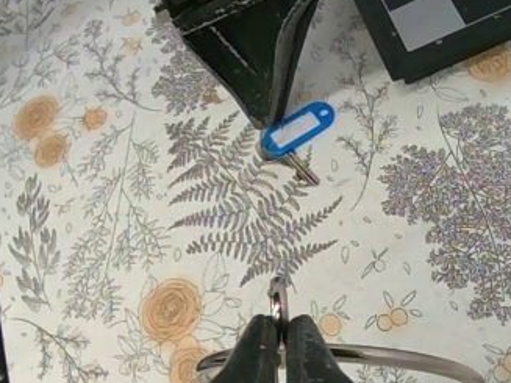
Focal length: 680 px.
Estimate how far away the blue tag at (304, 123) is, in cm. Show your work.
Actual size ≈ 5.0 cm
Endpoints: (265, 150), (332, 106)
Size in pixels = √((332 − 265)² + (150 − 106)²) = 80 px
Distance from the camera = focal length × actual size / size in pixels = 680 × 5.0 / 80 = 42.5 cm
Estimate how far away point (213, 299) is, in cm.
39.2
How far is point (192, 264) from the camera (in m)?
0.406
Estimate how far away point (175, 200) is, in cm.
43.2
